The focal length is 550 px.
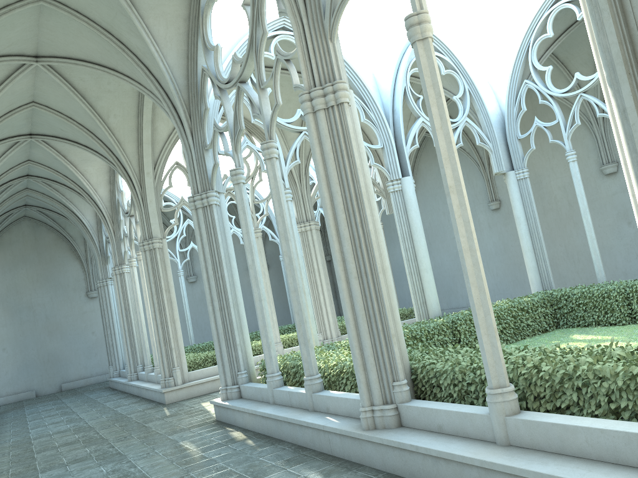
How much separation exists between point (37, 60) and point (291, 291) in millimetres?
8070

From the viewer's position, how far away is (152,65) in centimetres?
996

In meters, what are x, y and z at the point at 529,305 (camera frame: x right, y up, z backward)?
(4.66, -1.48, -12.21)

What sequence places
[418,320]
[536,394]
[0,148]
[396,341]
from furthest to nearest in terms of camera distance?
[0,148] > [418,320] > [396,341] > [536,394]

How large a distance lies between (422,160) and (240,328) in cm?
1577

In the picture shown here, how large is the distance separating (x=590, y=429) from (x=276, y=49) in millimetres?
5719

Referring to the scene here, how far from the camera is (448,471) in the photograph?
182 inches

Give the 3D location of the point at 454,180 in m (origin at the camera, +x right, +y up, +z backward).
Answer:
(1.15, 0.50, -4.67)

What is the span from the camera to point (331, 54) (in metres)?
6.14

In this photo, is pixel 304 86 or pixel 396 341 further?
pixel 304 86

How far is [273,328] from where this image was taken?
15.4m

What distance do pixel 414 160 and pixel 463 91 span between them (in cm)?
987

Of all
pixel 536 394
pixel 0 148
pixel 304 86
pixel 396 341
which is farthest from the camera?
pixel 0 148

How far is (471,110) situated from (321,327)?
7297 millimetres

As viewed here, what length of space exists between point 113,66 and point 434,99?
818 centimetres

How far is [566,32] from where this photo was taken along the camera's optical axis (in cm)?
1424

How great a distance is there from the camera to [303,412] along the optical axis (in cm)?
729

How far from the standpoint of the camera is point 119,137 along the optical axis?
1361 cm

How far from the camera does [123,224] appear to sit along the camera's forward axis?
1814 centimetres

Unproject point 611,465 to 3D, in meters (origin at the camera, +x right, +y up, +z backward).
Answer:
(1.92, -1.49, -3.63)

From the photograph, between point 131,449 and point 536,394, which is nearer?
point 536,394

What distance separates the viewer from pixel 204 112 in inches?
391
